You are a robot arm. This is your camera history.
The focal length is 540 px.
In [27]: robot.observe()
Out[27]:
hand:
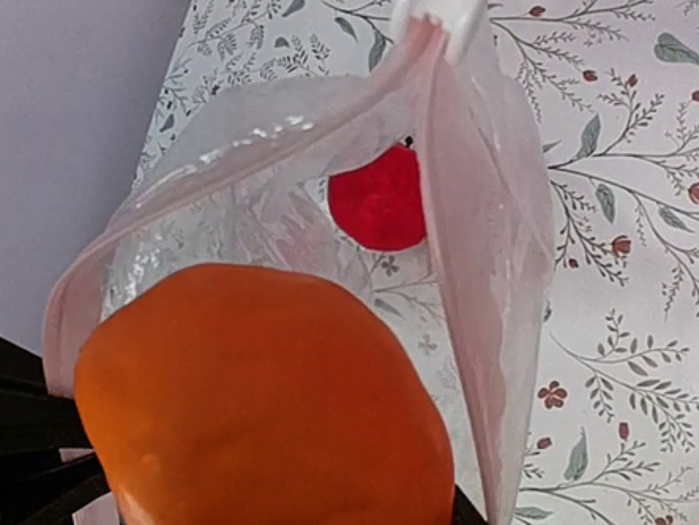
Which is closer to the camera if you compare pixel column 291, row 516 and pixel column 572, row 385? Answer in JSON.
{"answer": "pixel column 291, row 516"}
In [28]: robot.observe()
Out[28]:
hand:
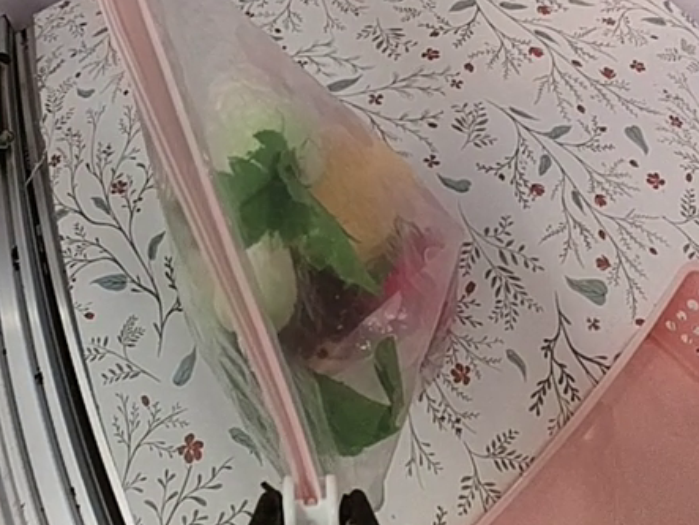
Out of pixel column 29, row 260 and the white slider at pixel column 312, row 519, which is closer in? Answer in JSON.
{"answer": "white slider at pixel column 312, row 519"}
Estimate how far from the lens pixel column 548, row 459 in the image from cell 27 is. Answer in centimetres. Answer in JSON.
{"answer_cm": 29.1}
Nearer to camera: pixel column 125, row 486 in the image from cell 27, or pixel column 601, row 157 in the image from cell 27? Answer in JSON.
{"answer": "pixel column 125, row 486 in the image from cell 27"}
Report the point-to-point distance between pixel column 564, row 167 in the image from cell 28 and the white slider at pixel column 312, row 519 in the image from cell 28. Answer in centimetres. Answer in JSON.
{"answer_cm": 39.4}
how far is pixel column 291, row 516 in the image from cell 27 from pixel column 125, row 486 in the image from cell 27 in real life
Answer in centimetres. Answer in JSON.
{"answer_cm": 2.4}
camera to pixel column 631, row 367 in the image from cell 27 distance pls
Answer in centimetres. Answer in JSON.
{"answer_cm": 26.7}
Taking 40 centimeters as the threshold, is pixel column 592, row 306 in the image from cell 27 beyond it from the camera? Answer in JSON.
{"answer": false}
